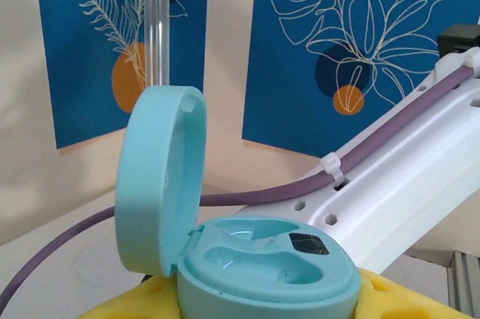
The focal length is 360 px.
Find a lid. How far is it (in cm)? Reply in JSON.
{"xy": [160, 175], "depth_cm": 5.9}
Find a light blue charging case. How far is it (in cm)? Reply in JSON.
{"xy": [268, 287], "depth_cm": 6.3}
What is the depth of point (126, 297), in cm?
7.4
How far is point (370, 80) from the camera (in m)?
0.694
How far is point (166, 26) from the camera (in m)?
0.835
